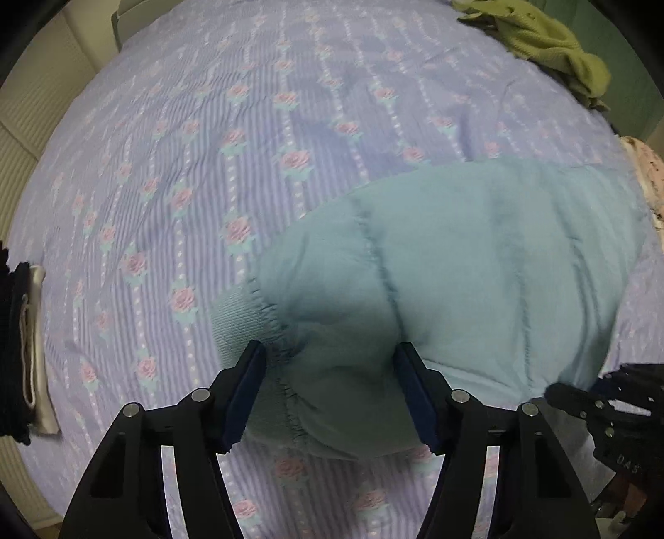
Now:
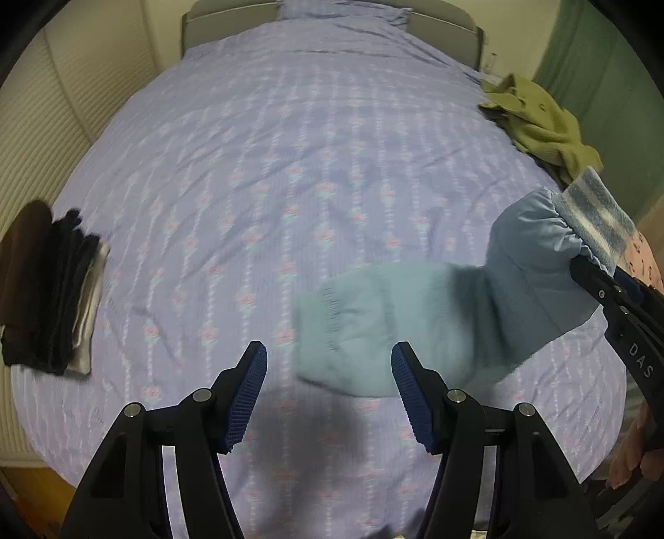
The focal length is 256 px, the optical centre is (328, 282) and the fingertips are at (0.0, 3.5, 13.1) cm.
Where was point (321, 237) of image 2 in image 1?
[290, 163]
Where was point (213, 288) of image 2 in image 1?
[138, 293]
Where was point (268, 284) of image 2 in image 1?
[212, 264]
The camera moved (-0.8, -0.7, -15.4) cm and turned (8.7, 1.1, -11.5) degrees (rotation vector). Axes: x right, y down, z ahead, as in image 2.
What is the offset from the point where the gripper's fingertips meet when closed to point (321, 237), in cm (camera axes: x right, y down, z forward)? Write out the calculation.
Same point in image 1: (290, 163)
Lens distortion: too large to triangulate
Depth ≈ 35.0 cm
Right of the camera = (x − centre x) × depth ÷ focal length = (321 − 328) × 35.0 ÷ 256 = -1.0 cm
Down from the camera = (y − centre y) × depth ÷ focal length = (237 − 282) × 35.0 ÷ 256 = -6.2 cm
Offset = (right, down, depth) − fingertips = (-1.0, -6.2, 35.0) − (0.0, 3.5, 13.1) = (-1.0, -9.7, 21.9) cm
Between the fingers? no
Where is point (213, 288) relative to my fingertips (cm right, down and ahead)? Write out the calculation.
Same point in image 1: (138, 293)
Lens distortion: too large to triangulate
Depth ≈ 32.0 cm
Right of the camera ≈ -15.4 cm
Down from the camera ≈ 0.9 cm
Offset = (right, down, depth) − fingertips = (-15.4, 0.9, 32.0) − (0.0, 3.5, 13.1) = (-15.4, -2.6, 18.9) cm
Between the fingers? no
